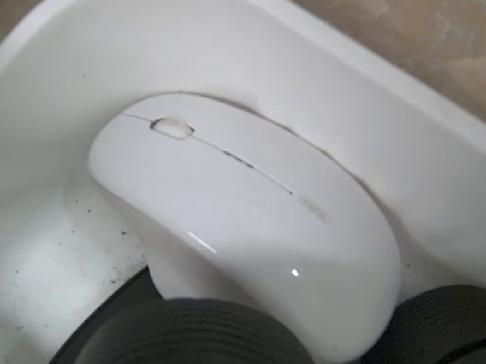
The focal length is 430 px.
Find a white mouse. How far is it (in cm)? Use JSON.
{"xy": [258, 225], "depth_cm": 13.2}
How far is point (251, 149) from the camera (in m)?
0.139
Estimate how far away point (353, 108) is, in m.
0.124
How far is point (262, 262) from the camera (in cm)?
13.0
